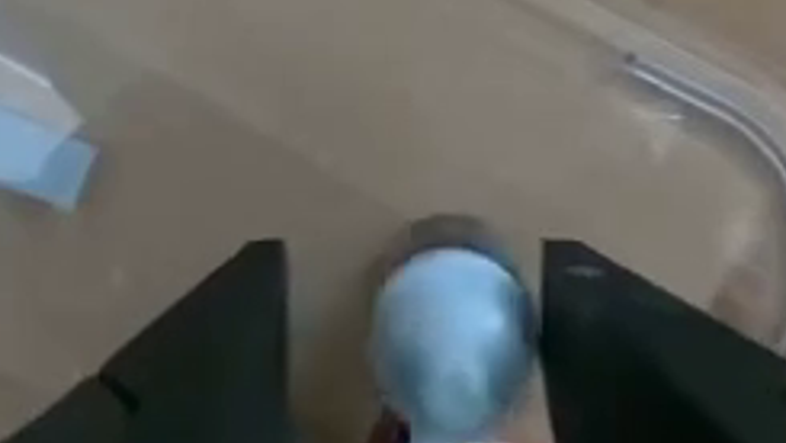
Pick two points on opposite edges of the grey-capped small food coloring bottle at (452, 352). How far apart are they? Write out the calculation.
True size ≈ 3.0 cm
Endpoints: (452, 216), (452, 438)
Apparent size = 438 − 216 = 222 px
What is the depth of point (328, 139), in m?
0.14
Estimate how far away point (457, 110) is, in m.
0.14
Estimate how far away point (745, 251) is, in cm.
14.4
